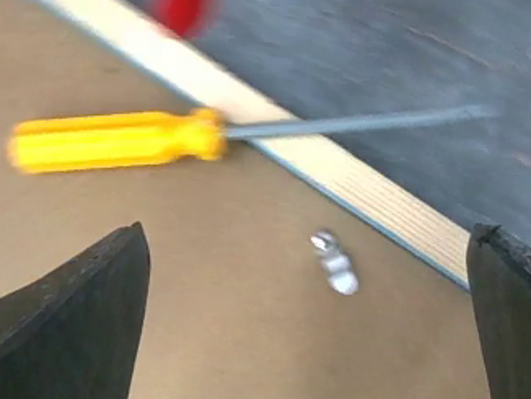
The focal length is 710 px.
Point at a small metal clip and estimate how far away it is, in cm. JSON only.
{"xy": [331, 253], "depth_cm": 24.0}
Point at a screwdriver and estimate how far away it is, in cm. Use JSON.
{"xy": [124, 139], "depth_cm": 22.7}
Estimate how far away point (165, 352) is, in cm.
23.3
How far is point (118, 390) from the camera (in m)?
0.124
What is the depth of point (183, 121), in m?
0.229
